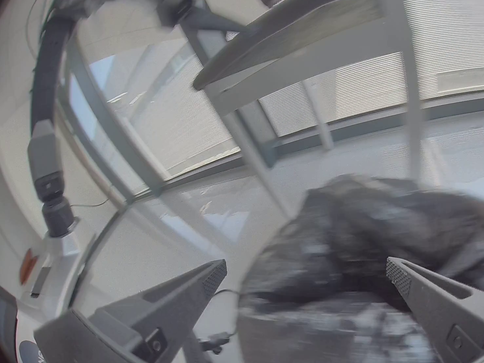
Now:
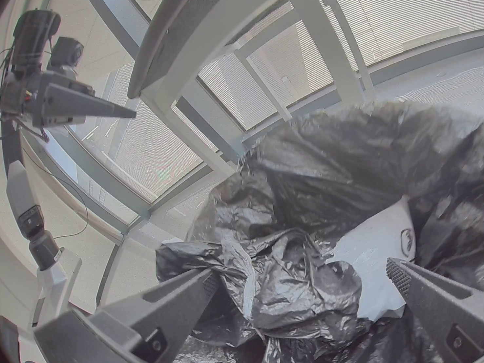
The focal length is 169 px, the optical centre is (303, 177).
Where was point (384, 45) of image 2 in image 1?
[427, 86]
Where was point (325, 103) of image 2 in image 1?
[364, 129]
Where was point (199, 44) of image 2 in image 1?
[292, 67]
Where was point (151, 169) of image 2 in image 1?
[174, 150]
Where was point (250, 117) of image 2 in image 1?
[287, 126]
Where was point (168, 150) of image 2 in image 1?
[197, 137]
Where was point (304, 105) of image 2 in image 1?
[345, 126]
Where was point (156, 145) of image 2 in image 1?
[185, 129]
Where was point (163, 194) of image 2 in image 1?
[180, 176]
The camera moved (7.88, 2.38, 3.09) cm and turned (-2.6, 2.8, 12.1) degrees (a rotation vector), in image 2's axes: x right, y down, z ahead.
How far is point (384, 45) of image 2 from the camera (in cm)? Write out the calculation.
In image 1: (427, 86)
Lens distortion: too large to triangulate
Depth by eye: about 54.7 cm
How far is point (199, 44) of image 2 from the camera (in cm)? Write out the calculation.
In image 1: (292, 67)
Lens distortion: too large to triangulate
Depth by eye: about 16.0 cm
